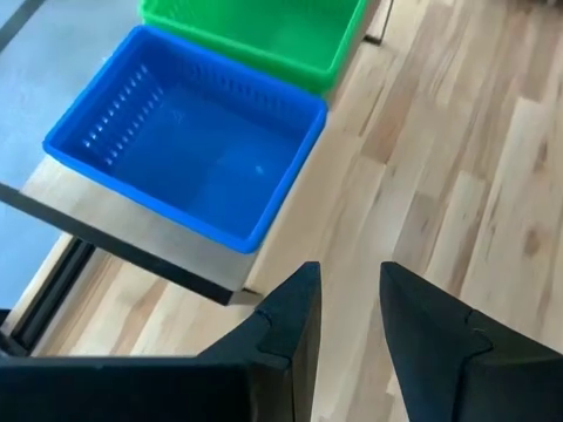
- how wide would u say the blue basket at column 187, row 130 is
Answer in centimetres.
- 11.4 cm
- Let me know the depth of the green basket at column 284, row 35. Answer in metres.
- 0.361 m
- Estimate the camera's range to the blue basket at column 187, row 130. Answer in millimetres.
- 312 mm
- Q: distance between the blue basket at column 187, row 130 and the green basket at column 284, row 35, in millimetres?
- 136 mm
